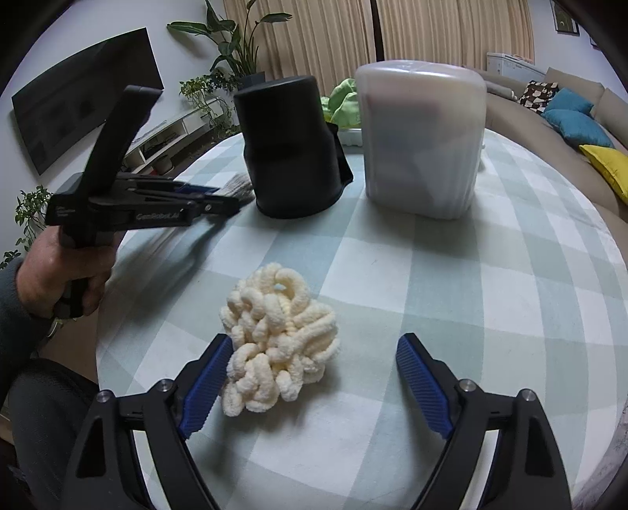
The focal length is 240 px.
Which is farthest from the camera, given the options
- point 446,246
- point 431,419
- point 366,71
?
point 446,246

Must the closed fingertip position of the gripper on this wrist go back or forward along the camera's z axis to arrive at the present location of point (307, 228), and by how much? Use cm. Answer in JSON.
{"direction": "forward", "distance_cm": 6.1}

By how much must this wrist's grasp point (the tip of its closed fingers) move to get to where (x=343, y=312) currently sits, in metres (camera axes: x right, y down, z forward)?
(0.016, -0.013, 0.009)

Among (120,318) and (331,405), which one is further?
(120,318)

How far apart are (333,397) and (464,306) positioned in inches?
3.67

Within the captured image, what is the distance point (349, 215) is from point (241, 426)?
17.0cm

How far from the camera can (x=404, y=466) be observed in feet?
0.26

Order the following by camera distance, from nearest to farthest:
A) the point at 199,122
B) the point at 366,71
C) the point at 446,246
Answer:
1. the point at 366,71
2. the point at 446,246
3. the point at 199,122

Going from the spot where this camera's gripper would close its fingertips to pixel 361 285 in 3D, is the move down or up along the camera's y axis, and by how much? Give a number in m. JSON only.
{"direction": "up", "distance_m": 0.028}

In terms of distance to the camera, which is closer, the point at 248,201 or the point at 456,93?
the point at 456,93

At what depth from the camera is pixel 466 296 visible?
13.0 centimetres

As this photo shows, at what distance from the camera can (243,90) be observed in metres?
0.14

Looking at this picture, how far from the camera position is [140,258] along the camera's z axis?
20.8 centimetres

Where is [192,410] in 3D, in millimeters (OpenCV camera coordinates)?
(-41, 46, 64)

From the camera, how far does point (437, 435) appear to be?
0.09 m

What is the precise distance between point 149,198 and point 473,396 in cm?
21.5

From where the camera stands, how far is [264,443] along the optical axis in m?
0.10

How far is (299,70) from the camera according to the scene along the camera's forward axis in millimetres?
2134

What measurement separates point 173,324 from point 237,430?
9.0 centimetres

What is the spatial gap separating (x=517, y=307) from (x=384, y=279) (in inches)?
3.82

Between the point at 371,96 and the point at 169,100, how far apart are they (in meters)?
2.48

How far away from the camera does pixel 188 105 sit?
171.5cm

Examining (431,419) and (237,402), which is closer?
(431,419)

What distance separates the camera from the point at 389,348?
0.393 ft

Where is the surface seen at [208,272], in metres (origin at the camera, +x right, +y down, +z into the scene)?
(-0.083, 0.000, 0.176)

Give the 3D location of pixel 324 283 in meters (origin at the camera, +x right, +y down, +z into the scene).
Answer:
(0.006, 0.007, 0.154)

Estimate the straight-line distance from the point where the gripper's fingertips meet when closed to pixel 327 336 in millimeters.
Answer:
28
